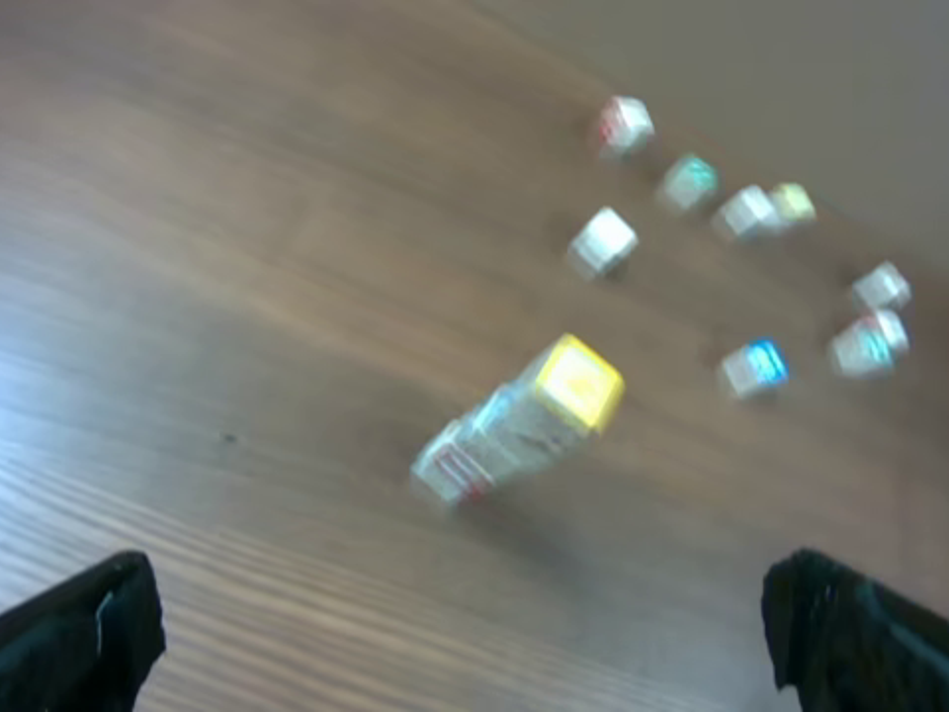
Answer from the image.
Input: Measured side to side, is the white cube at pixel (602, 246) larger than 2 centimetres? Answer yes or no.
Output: yes
